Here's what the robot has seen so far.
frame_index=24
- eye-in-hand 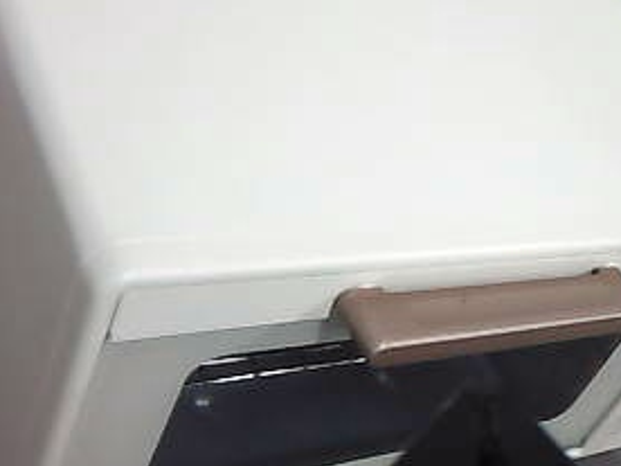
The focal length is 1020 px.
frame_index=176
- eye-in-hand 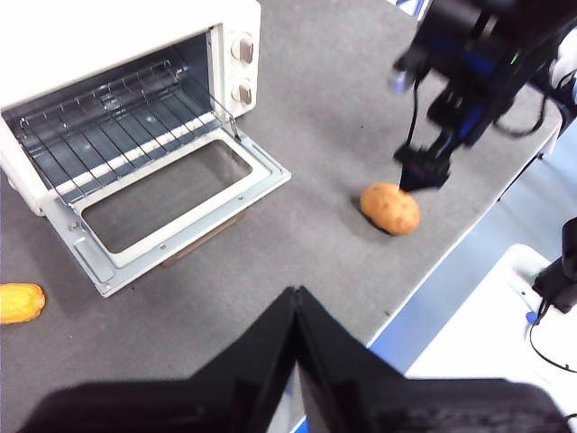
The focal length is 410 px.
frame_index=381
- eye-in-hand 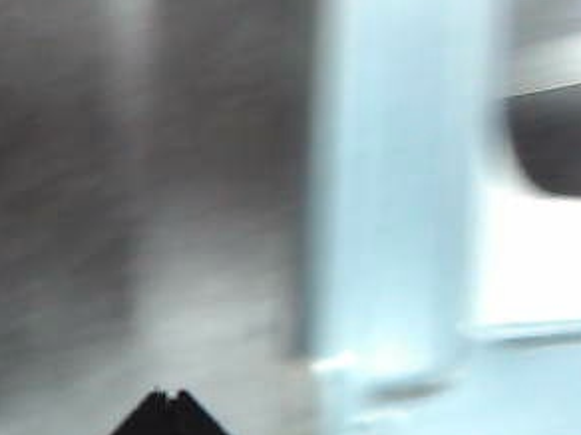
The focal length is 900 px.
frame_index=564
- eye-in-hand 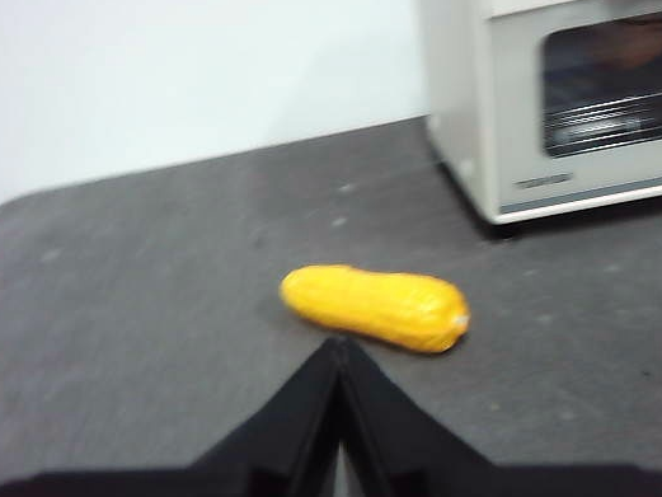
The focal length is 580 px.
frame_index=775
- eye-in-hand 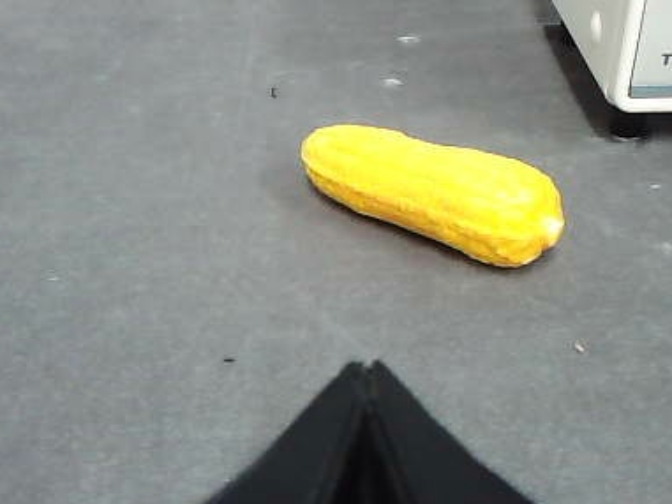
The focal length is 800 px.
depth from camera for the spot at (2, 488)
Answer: Close to 264 millimeters.
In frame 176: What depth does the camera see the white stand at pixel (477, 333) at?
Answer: Estimated at 551 millimeters.
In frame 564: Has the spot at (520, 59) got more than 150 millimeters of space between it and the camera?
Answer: Yes.
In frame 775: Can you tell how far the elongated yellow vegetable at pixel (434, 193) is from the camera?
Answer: Close to 338 millimeters.
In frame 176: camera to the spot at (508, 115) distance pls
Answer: About 800 millimeters from the camera.
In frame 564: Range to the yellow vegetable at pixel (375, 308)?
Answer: 352 millimeters.
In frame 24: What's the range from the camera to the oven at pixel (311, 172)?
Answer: I'd say 363 millimeters.
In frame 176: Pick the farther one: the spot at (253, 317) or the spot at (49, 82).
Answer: Looks like the spot at (253, 317).
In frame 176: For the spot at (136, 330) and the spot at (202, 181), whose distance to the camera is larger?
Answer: The spot at (202, 181) is farther.
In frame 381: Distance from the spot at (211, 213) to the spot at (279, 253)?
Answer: Just about 18 millimeters.
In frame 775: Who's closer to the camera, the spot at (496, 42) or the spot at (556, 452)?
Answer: Looks like the spot at (556, 452).
